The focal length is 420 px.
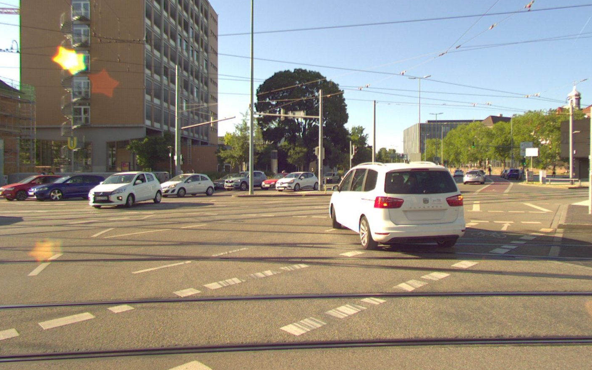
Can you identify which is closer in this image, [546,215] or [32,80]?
[546,215]

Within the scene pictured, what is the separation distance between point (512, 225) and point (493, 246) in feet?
11.5

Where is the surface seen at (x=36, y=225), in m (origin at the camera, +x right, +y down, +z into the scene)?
(-7.60, 1.16, 12.28)

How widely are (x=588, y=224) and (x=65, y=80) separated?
60485 millimetres

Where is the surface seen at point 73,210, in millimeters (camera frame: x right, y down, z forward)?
(-9216, 1029, 17319)

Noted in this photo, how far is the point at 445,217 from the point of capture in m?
7.15

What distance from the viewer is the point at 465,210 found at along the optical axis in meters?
7.26

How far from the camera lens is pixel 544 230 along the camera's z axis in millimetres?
10904

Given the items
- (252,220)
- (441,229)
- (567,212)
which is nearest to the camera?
(441,229)

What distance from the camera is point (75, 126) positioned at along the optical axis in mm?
56864

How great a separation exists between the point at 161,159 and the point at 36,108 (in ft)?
65.6

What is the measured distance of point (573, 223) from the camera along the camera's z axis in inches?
447

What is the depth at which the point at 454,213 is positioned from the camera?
716 centimetres

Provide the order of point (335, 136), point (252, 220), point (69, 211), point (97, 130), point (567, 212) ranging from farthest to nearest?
point (335, 136) → point (97, 130) → point (69, 211) → point (567, 212) → point (252, 220)

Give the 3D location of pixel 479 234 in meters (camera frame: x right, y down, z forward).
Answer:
(3.17, 0.82, 7.31)

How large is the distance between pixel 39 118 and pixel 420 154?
171ft

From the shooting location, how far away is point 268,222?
518 inches

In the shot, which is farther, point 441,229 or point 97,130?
point 97,130

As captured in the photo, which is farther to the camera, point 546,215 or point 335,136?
point 335,136

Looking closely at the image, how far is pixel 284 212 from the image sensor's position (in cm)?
1591

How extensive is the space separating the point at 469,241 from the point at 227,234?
5542 millimetres

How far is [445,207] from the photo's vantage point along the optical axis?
23.6 ft

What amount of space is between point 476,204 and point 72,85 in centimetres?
6120
